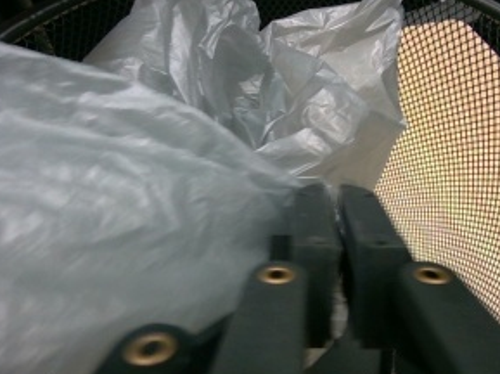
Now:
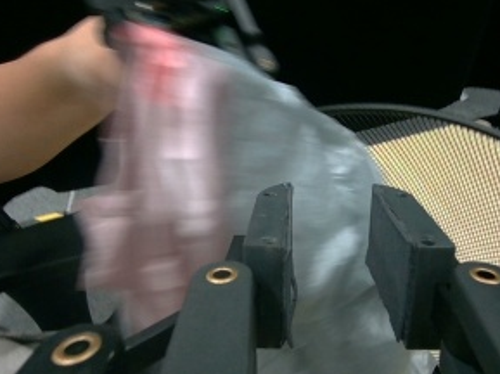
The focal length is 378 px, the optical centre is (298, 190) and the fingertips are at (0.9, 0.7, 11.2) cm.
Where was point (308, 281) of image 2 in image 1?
[3, 242]
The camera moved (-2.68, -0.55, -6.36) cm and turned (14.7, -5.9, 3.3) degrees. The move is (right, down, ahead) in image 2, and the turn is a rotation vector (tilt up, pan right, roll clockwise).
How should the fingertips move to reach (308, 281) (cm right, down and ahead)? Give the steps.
Match in image 1: (3, 242)
Lens distortion: small
Without the rotation = (3, 242) rotated by (-14.7, 5.9, -3.3) degrees = (49, 355)
Shift in x = 49 - 308 = -259 px
Pixels from centre = 49 - 298 = -249 px
Depth = (focal length * move right - pixels from centre * move ahead) / shift = (378 * (-2.68) - (-249) * (-6.36)) / (-259) = (-1013.04 - 1583.64) / (-259) = -2596.68 / (-259) = 10.0 cm
Right of the camera = (x - centre x) * depth / focal length = (308 - 298) * 10.0 / 378 = 0.3 cm
Down from the camera = (y - centre y) * depth / focal length = (281 - 190) * 10.0 / 378 = 2.4 cm
From the fingertips = (right, down, depth) - fingertips = (0.3, 2.4, 10.0) - (0.9, 0.7, 11.2) = (-0.6, 1.7, -1.2) cm
If I closed now, would that point be between the fingertips? maybe
